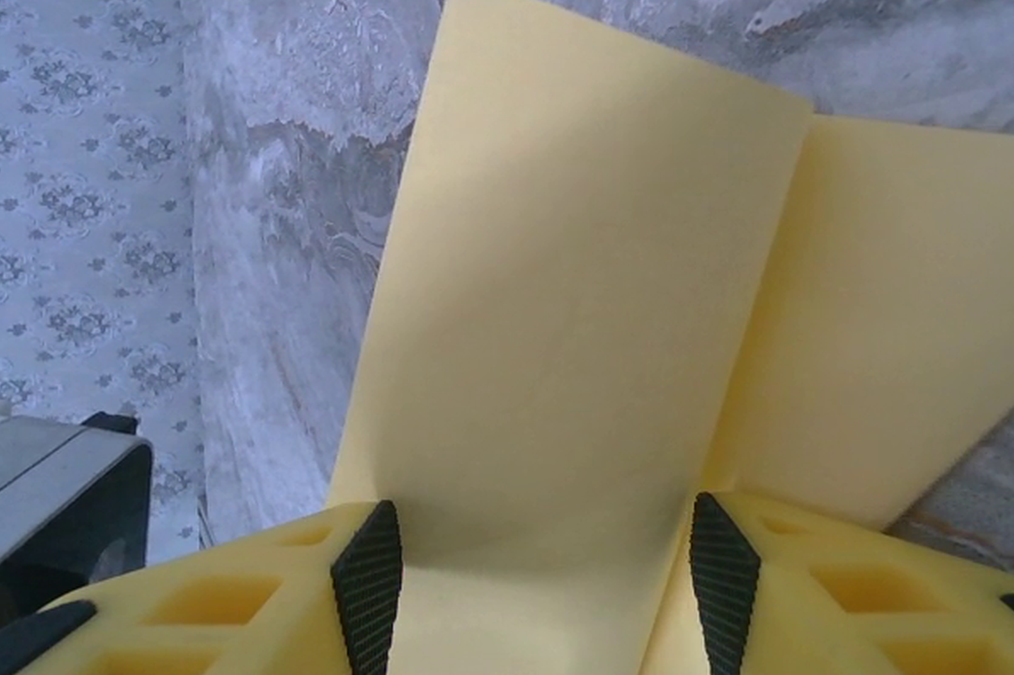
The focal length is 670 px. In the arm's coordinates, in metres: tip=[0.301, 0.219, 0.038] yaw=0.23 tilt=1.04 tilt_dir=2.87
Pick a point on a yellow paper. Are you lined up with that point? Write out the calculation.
Yellow paper: pixel (596, 179)
Where the gripper would land if lowered straight down: (547, 529)
Offset right in the picture ≈ 0.013 m
Offset up in the picture ≈ 0.048 m
Picture right, in the arm's axes = (cos(yaw), sin(yaw)) = (cos(0.23), sin(0.23)) = (0.974, 0.228)
Picture up, in the arm's axes = (-sin(yaw), cos(yaw)) = (-0.228, 0.974)
Move = offset right × picture right + offset up × picture up = 0.013 × (0.974, 0.228) + 0.048 × (-0.228, 0.974) = (0.002, 0.050) m
Target = tip + move = (0.301, 0.219) + (0.002, 0.050) = (0.303, 0.269) m
Distance to move = √(0.002² + 0.050²) = 0.050 m
Lined up (within 0.02 m)? 0.050 ≥ 0.02, so no
